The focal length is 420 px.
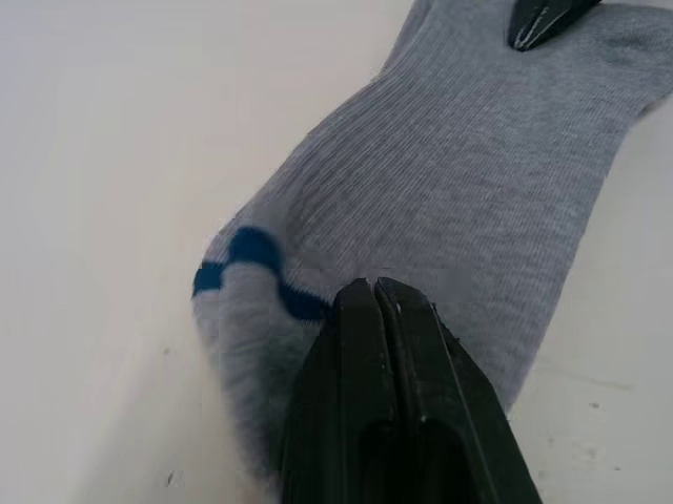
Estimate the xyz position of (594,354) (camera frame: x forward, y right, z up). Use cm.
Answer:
(9.3, 5.9, -2.4)

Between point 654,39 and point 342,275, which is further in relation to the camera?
point 654,39

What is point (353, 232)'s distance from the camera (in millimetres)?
105

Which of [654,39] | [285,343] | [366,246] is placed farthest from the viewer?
[654,39]

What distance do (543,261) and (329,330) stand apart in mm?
58

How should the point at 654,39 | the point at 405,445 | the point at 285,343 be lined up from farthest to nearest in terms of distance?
the point at 654,39 > the point at 285,343 > the point at 405,445

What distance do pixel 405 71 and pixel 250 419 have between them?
11.7 centimetres

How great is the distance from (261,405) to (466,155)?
0.088 m

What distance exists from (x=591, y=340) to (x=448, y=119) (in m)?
0.073

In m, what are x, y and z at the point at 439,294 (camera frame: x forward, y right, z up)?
(0.100, 0.026, -0.011)

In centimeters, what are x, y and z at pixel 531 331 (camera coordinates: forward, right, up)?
(9.0, 4.3, -1.8)

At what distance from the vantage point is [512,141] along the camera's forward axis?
0.405ft

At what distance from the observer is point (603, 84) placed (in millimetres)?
137

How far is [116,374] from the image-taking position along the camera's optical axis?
9.8 cm

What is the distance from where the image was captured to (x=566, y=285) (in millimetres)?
95

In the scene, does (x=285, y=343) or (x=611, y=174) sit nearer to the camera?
(x=285, y=343)

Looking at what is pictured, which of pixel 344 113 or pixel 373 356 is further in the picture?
pixel 344 113

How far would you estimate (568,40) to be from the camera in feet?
0.491

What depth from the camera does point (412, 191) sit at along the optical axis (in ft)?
0.369

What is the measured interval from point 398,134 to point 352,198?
1.07 inches

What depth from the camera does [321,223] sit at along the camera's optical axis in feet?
0.340

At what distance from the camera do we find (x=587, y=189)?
11.0cm
